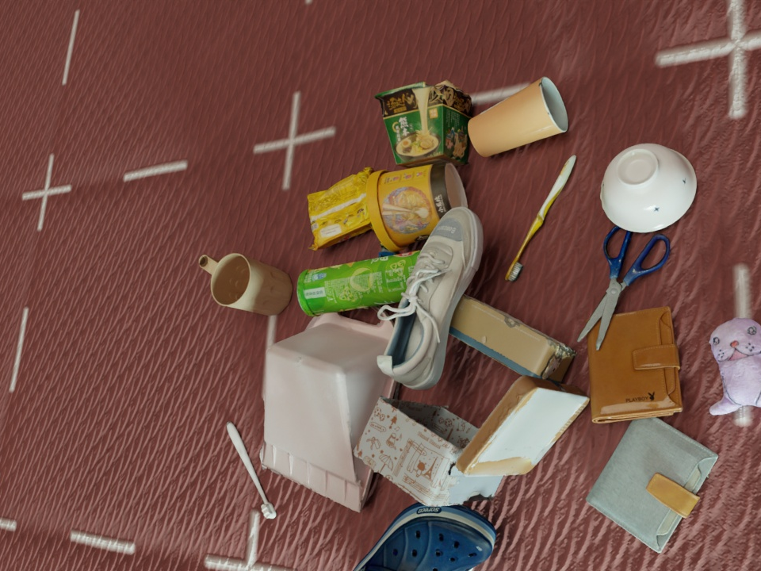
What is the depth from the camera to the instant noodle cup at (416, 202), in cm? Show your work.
Edge pixels: (367, 213), (465, 192)
Physical span parallel to the image plane ≈ 14.2 cm
Apparent span = sqrt((465 - 367)^2 + (213 - 192)^2) = 100 px
Focal length ≈ 730 px
Depth = focal length * physical span / apparent span = 730 * 14.2 / 100 = 103.7 cm
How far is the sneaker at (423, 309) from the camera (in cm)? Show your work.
Edge pixels: (464, 207), (403, 385)
Physical span parallel to the image plane ≈ 23.6 cm
Apparent span = sqrt((464 - 403)^2 + (385 - 207)^2) = 188 px
Depth = focal length * physical span / apparent span = 730 * 23.6 / 188 = 91.6 cm
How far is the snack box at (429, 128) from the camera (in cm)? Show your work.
Edge pixels: (375, 97), (470, 98)
Physical span parallel to the image plane ≈ 13.9 cm
Apparent span = sqrt((470 - 375)^2 + (98 - 97)^2) = 95 px
Depth = focal length * physical span / apparent span = 730 * 13.9 / 95 = 106.8 cm
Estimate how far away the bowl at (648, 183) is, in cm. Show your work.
Edge pixels: (600, 187), (697, 187)
Physical span parallel to the image plane ≈ 11.8 cm
Apparent span = 697 - 600 = 97 px
Depth = focal length * physical span / apparent span = 730 * 11.8 / 97 = 88.8 cm
